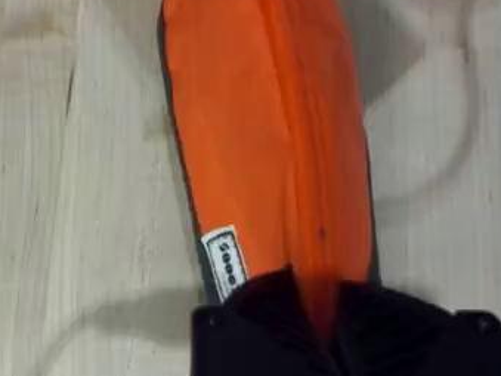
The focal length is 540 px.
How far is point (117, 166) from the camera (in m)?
0.296
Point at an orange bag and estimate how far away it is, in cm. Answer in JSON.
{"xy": [266, 108], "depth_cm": 19.1}
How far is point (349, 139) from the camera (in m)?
0.196
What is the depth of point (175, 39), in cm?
21.9
